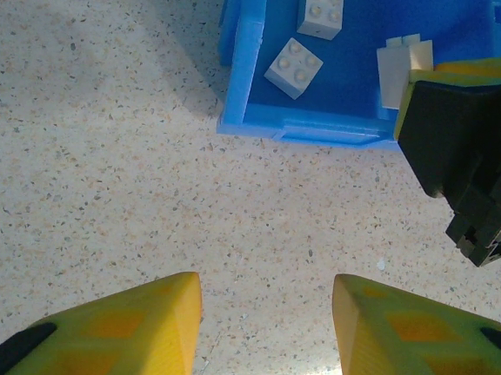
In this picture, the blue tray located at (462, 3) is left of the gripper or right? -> right
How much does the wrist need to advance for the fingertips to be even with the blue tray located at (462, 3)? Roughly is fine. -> 0.17 m
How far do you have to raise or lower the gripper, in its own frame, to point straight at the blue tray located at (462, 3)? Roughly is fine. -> up: 0.07 m
